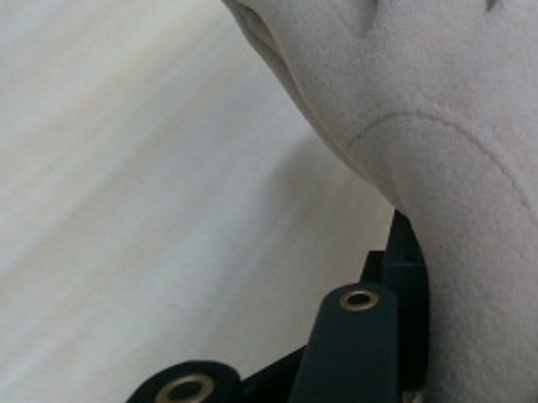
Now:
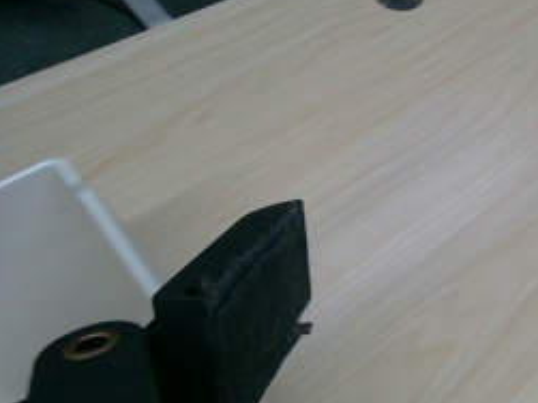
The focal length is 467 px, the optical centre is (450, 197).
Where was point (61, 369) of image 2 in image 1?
on the gripper
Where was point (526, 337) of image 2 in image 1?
hidden
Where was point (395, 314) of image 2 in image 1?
out of view
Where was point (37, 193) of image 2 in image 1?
out of view
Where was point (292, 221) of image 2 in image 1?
on the gripper
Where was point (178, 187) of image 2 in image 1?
out of view
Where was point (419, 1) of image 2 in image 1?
out of view
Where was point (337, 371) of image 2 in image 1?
out of view
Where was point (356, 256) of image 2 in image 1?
out of view
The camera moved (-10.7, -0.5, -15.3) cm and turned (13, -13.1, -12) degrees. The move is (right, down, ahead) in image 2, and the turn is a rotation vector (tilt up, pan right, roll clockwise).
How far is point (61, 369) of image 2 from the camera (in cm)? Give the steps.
Match in image 1: it moves with the camera, so can't triangulate
Estimated depth ≈ 5.4 cm
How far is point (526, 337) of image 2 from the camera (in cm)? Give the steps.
Match in image 1: hidden, so can't triangulate
Estimated depth ≈ 30.7 cm
